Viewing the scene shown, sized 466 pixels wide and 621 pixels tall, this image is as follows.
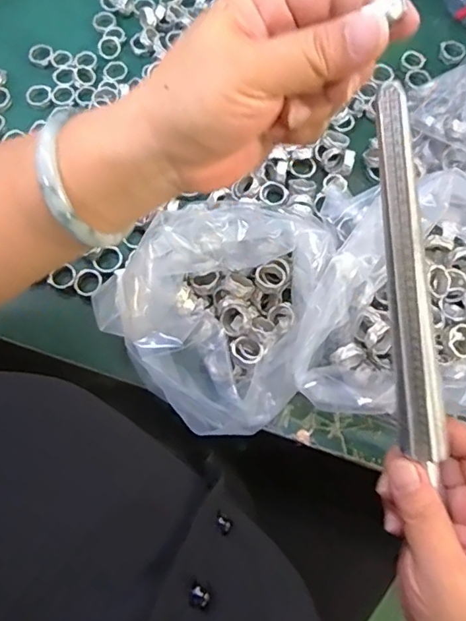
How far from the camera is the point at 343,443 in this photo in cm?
36.8

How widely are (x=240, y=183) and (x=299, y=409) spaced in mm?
183

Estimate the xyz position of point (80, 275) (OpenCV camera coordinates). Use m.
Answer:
(-0.118, -0.029, 0.389)

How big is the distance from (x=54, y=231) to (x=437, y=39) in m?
0.424

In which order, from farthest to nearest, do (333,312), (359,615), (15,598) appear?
1. (359,615)
2. (333,312)
3. (15,598)

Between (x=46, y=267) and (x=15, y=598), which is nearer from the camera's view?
(x=15, y=598)

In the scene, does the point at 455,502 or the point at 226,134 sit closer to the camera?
the point at 226,134

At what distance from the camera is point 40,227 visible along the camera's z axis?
229 mm

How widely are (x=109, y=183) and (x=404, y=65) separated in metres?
0.358

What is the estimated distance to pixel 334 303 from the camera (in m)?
0.313

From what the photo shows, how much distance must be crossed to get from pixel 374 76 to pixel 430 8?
109 millimetres

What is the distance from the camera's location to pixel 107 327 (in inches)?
14.12

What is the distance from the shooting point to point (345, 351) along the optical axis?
33.8cm

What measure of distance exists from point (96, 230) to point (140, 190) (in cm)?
3.0

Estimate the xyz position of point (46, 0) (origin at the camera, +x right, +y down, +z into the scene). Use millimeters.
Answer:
(-190, -315, 474)

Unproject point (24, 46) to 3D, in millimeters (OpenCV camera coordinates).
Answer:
(-203, -256, 457)

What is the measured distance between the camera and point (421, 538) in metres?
0.264

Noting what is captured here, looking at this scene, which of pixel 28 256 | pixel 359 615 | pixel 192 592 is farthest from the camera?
pixel 359 615

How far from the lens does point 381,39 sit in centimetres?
17.0

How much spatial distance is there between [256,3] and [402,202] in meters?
0.103

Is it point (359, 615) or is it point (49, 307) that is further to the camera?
point (359, 615)

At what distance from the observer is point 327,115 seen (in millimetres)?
212

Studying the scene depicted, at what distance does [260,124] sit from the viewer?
7.79 inches
